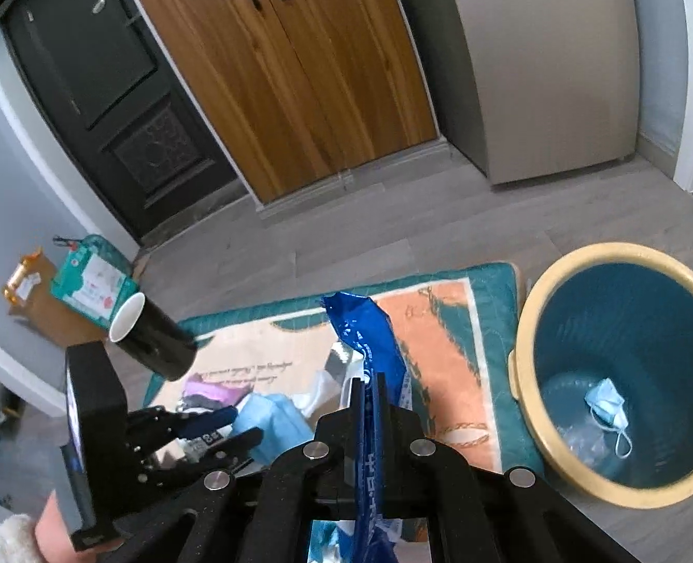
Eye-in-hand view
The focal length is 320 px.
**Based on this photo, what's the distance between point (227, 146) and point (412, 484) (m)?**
~0.958 m

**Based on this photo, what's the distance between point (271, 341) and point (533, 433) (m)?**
~0.302 m

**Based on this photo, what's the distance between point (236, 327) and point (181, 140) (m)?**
~1.277 m

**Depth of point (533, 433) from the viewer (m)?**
The depth is 0.184 m.

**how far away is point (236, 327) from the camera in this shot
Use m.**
Close to 0.415 m.

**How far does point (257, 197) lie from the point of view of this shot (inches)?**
Close to 38.3 in.

